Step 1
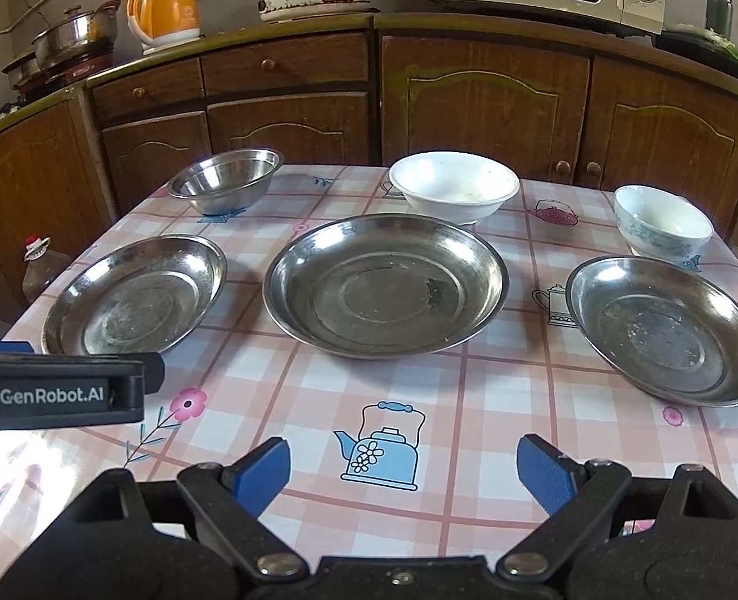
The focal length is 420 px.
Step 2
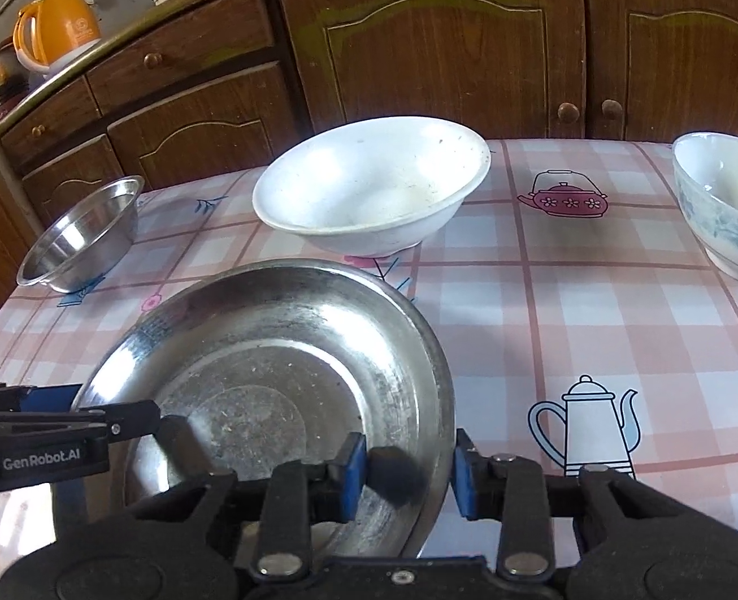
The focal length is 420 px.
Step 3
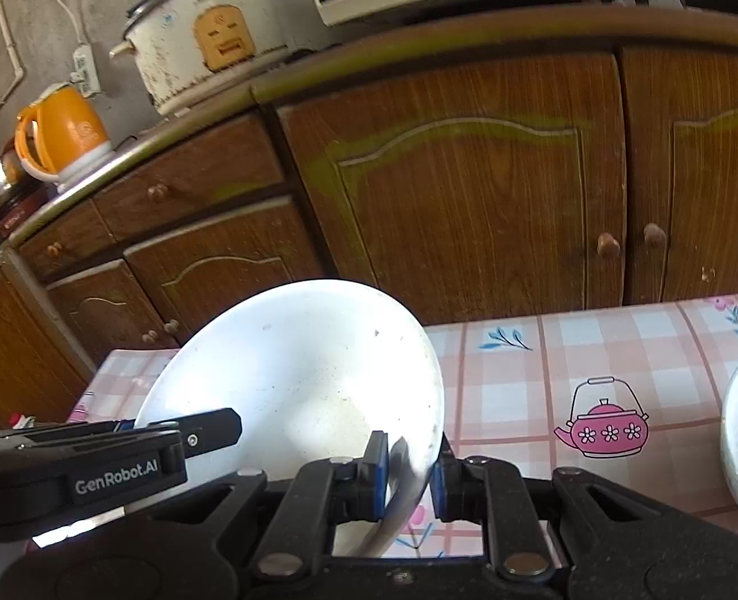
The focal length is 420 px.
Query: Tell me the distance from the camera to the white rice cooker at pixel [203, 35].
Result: Close to 20.8 inches.
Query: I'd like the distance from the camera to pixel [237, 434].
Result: Roughly 6.9 inches from the viewpoint.
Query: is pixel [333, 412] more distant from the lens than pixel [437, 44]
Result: No.
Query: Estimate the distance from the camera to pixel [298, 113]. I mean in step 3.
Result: Around 17.0 inches.
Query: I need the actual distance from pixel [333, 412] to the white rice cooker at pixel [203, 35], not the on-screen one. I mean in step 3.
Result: Roughly 24.8 inches.
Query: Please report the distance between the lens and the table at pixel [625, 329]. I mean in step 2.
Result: Roughly 7.5 inches from the viewpoint.
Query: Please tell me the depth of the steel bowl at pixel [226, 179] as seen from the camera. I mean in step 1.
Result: About 23.4 inches from the camera.
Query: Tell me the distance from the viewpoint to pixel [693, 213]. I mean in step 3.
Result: It's roughly 14.3 inches from the lens.
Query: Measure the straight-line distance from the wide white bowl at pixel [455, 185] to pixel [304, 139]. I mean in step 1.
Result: The distance is about 16.6 inches.
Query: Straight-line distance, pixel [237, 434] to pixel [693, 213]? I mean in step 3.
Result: Best guess: 19.2 inches.
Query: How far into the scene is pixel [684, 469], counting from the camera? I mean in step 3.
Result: Estimated at 7.7 inches.
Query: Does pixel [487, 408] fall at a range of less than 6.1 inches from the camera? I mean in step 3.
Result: No.
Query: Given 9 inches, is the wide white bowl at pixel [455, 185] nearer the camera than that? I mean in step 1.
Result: No.
